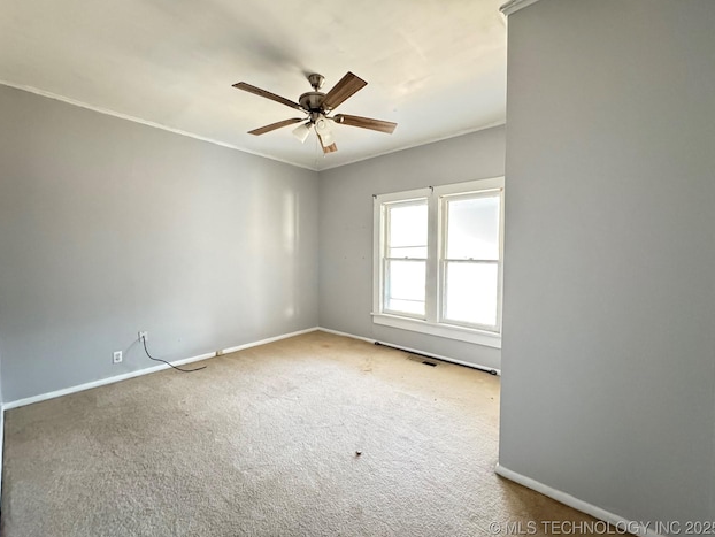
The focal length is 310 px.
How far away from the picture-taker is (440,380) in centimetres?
326

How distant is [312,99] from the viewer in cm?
233

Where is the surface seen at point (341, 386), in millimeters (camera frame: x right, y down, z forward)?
(-155, 1177, 3092)

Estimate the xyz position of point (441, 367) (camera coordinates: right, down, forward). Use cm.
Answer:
(99, 115, 363)

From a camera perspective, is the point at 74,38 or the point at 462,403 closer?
the point at 74,38

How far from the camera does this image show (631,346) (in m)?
1.46

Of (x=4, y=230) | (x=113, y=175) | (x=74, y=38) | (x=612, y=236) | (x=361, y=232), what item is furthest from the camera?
(x=361, y=232)

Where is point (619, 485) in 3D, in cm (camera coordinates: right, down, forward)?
(127, 105, 151)

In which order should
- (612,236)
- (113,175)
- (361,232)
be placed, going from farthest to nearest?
(361,232) → (113,175) → (612,236)

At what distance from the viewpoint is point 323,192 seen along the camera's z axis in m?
5.12

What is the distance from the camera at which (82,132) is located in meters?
2.89

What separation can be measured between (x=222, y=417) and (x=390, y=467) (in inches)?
55.4

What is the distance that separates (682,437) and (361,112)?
3178mm

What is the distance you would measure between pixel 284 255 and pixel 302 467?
3.26 m

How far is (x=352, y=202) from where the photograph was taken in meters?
4.74

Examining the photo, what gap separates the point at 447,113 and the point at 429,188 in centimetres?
97

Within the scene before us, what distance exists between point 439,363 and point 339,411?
62.7 inches

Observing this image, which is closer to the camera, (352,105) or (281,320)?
(352,105)

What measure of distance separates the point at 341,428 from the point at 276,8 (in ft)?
9.14

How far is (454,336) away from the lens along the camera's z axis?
376 centimetres

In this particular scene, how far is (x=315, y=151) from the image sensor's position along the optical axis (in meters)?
4.29

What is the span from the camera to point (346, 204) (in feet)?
15.8
